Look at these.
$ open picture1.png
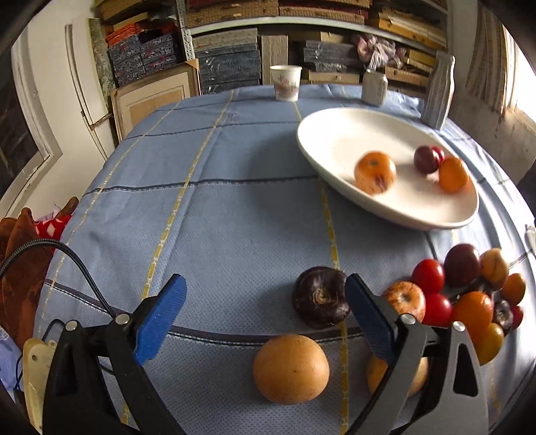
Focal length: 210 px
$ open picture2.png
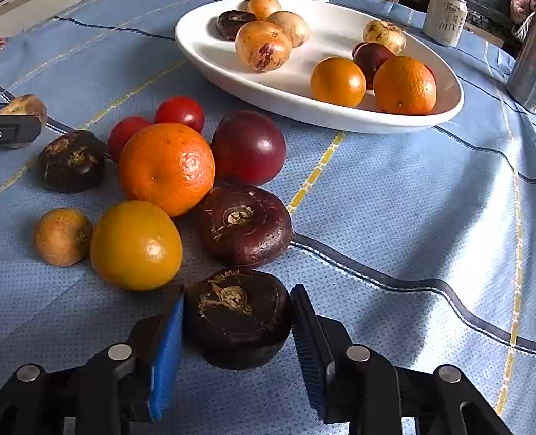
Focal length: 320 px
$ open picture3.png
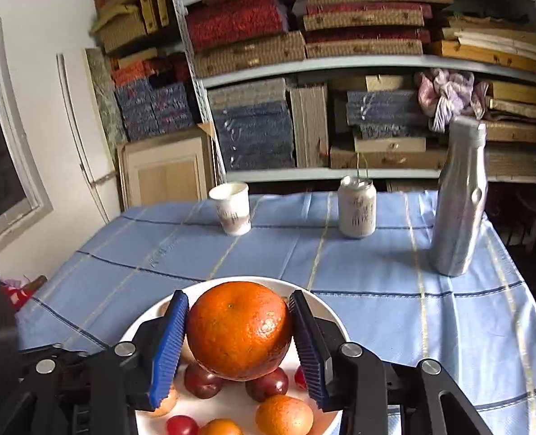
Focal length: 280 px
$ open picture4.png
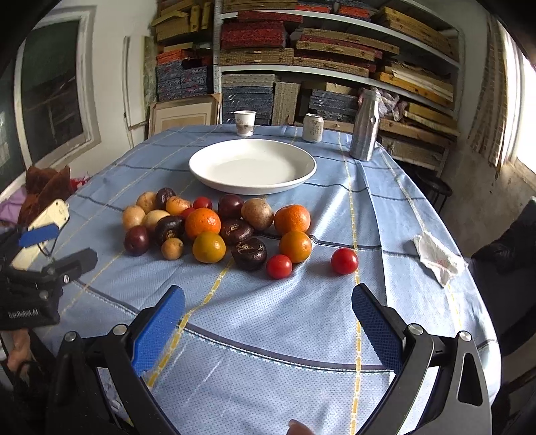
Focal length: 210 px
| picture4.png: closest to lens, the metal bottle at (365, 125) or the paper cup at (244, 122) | metal bottle |
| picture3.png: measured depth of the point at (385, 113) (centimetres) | 110.5 |
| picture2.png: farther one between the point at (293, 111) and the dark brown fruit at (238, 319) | point at (293, 111) |
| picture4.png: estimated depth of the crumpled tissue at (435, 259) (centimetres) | 23.3 |
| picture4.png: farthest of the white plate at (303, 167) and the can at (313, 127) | can |
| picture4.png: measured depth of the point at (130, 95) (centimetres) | 109.6 |
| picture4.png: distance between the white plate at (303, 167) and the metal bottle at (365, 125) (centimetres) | 25.3 |
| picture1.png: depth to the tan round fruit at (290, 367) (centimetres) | 8.6 |
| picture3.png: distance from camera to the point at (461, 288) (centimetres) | 30.3 |
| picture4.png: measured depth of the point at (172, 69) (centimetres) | 120.5 |
